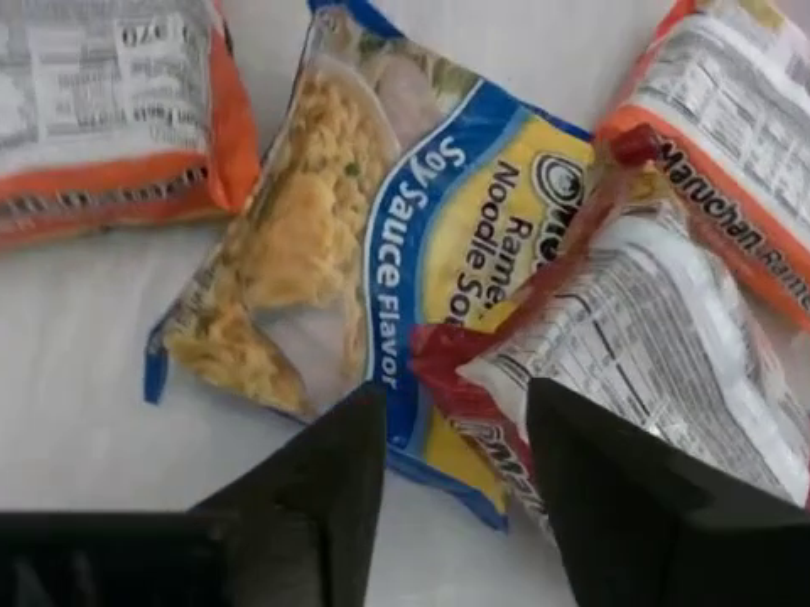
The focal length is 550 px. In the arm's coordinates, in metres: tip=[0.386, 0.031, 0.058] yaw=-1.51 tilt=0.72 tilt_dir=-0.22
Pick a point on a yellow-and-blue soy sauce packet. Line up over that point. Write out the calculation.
Yellow-and-blue soy sauce packet: pixel (365, 236)
Where the gripper would land: (434, 408)
Offset right in the picture ≈ -0.014 m
Offset up in the picture ≈ 0.047 m
Picture right, in the arm's axes = (cos(yaw), sin(yaw)) = (cos(-1.51), sin(-1.51)) = (0.061, -0.998)
Picture up, in the arm's axes = (-sin(yaw), cos(yaw)) = (0.998, 0.061)
Move = offset right · picture right + offset up · picture up = -0.014 · (0.061, -0.998) + 0.047 · (0.998, 0.061) = (0.046, 0.017) m
New position = tip + move = (0.386, 0.031) + (0.046, 0.017) = (0.432, 0.048) m
Length of the move = √(0.046² + 0.017²) = 0.049 m
Lined up before moving (within 0.02 m)? 0.049 ≥ 0.02, so no
